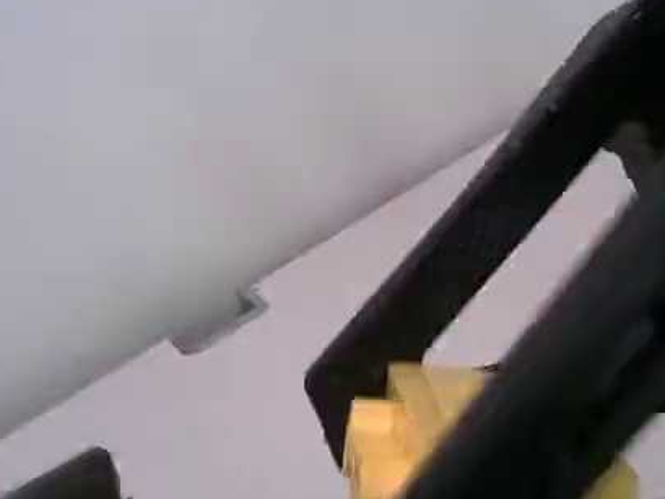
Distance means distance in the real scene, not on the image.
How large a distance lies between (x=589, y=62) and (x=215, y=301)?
1.387 feet

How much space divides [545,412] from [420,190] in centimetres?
50.3

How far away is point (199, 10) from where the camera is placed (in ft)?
1.31

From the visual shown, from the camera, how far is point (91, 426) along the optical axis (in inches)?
15.83

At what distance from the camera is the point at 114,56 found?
0.38 meters

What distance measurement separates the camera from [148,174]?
42.3 cm

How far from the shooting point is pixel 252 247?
492 mm

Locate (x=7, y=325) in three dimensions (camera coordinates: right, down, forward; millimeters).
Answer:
(-194, 46, 411)

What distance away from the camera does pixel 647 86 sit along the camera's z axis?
8.4 cm

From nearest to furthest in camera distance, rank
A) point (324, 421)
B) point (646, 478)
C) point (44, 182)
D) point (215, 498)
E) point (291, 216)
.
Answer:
point (324, 421) → point (646, 478) → point (215, 498) → point (44, 182) → point (291, 216)

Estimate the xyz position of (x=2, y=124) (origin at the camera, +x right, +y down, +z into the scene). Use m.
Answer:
(-0.175, -0.067, 0.365)

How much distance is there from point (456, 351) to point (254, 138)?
0.20 m

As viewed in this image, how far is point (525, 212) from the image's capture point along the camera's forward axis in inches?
3.23

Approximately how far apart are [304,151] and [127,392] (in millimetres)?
207

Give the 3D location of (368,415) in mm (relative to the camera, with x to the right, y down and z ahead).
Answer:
(4, 20, 77)

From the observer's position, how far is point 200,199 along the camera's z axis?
0.45 metres

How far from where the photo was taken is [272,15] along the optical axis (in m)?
0.43

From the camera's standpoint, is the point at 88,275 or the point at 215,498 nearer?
the point at 215,498

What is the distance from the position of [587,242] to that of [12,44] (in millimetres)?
373

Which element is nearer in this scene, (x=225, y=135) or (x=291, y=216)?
(x=225, y=135)

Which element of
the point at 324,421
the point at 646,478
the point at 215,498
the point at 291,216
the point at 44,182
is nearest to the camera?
the point at 324,421

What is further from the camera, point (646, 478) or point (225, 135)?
point (225, 135)
